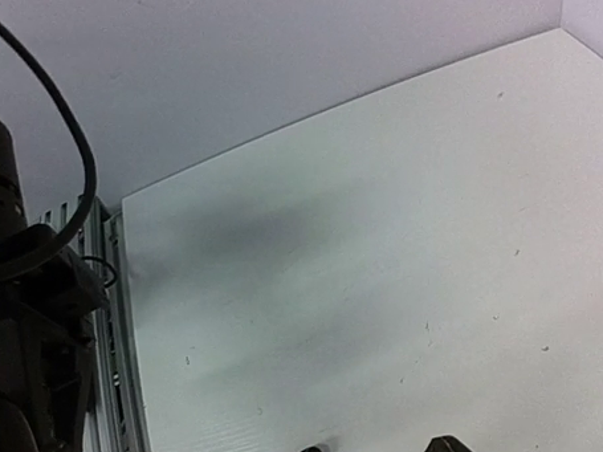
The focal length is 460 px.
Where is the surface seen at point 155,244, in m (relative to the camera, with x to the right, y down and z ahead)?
(-0.170, 0.021, 0.515)

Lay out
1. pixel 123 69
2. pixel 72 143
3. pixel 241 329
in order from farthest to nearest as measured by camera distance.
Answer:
pixel 72 143, pixel 123 69, pixel 241 329

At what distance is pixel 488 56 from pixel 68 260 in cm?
61.1

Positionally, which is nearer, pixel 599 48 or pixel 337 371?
pixel 337 371

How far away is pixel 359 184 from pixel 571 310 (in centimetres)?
25.7

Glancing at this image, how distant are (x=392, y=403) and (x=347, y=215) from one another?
0.662ft

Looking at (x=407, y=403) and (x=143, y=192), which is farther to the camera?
(x=143, y=192)

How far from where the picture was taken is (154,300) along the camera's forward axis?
1.536ft

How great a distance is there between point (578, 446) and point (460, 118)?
382 mm

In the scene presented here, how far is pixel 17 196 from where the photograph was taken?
196mm

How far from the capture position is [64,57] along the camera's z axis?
416 millimetres

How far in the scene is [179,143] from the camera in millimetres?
548

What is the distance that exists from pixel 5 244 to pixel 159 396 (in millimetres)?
299

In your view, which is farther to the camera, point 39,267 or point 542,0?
point 542,0

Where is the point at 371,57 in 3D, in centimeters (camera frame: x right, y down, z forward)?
(9.2, -21.3, 55.1)

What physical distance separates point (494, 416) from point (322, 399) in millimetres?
145

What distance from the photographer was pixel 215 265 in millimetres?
477

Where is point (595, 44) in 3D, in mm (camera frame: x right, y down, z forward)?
(446, -270, 553)

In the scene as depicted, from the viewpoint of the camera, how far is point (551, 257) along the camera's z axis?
39.2cm

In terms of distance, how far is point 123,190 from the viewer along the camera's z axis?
567mm

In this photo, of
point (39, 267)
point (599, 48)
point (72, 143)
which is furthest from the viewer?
point (599, 48)

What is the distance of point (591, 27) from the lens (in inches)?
21.34

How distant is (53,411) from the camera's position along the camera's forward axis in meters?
0.14
